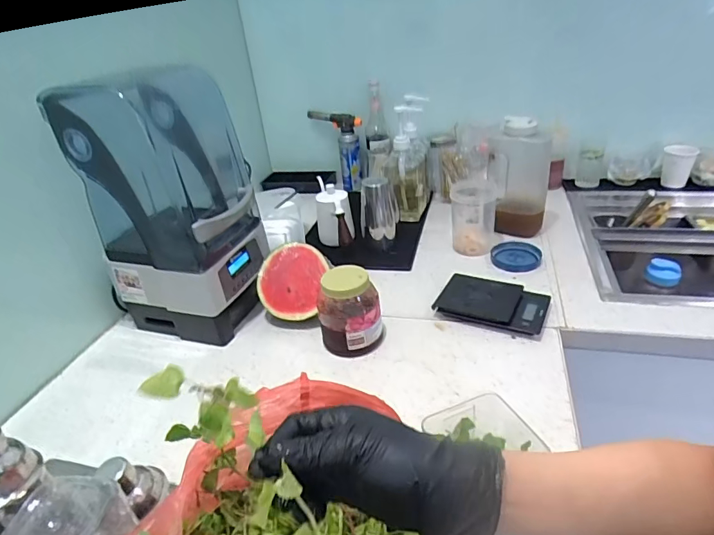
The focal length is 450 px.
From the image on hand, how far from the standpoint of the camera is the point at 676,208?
3.692 ft

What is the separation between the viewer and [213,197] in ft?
3.00

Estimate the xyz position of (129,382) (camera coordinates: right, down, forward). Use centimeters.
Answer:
(-38.6, 19.6, 76.8)

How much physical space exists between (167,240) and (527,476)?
26.59 inches

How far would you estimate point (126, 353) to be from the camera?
83.0cm

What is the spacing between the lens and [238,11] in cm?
125.9

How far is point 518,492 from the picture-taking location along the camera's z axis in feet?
0.93

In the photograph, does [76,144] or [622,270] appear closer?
[76,144]

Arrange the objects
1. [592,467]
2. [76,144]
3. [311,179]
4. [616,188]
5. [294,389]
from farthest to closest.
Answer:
1. [311,179]
2. [616,188]
3. [76,144]
4. [294,389]
5. [592,467]

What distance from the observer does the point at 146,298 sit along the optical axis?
0.83 m

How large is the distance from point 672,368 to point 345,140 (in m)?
0.95

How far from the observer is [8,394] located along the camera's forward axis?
38.11 inches

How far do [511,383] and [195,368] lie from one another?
52.7 centimetres

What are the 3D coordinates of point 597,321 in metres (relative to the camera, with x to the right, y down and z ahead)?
(0.418, 0.093, 0.786)

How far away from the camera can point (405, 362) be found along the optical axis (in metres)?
0.75

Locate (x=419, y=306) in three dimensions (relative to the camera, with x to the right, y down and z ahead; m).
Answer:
(0.122, 0.076, 0.881)

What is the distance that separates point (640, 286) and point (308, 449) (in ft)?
3.43

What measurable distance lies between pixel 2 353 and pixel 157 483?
25.39 inches

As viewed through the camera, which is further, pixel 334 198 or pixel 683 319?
pixel 334 198

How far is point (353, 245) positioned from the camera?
3.512ft

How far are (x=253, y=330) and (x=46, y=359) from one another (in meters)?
0.52

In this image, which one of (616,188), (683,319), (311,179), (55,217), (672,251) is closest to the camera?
(683,319)
